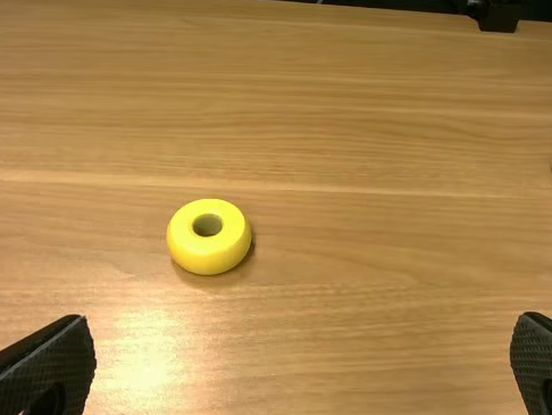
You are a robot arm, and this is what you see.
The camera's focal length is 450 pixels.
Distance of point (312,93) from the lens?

40.4 centimetres

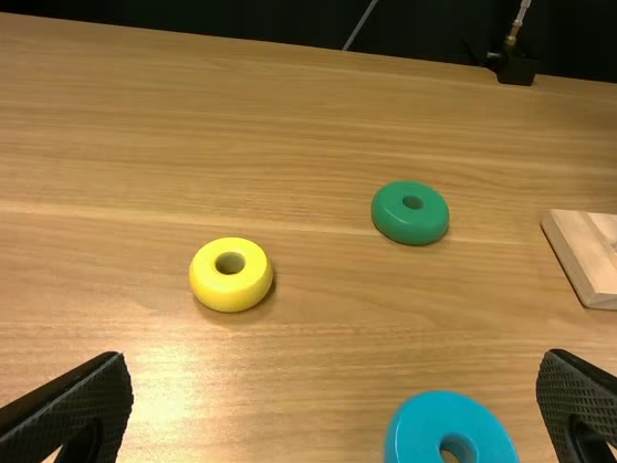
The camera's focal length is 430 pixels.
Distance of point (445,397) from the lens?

20.5 centimetres

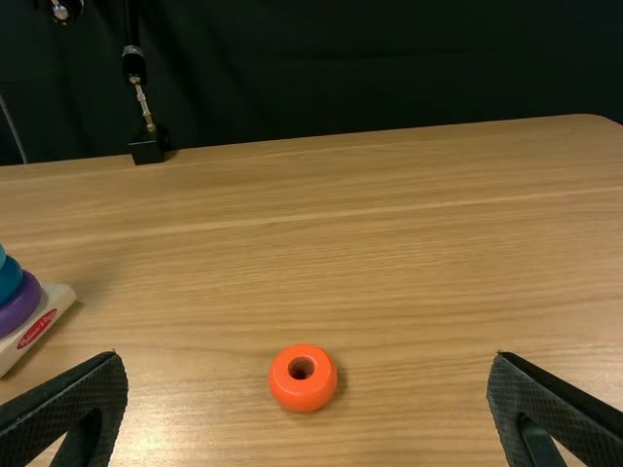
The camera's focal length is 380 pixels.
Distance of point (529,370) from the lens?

7.8 centimetres

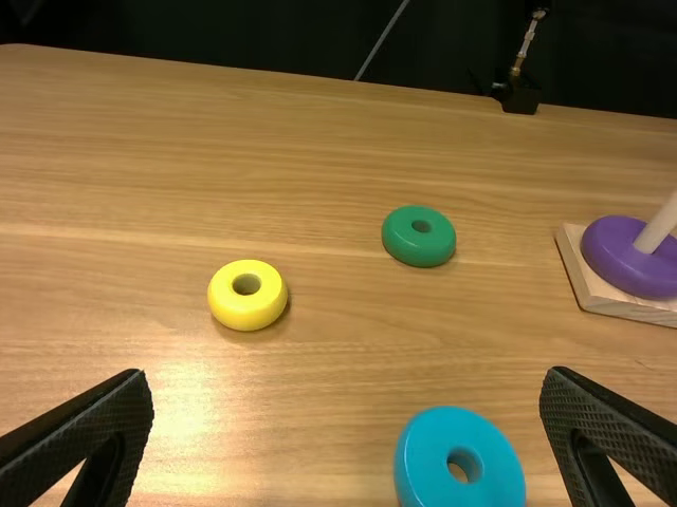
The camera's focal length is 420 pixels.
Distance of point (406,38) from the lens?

62.0 centimetres

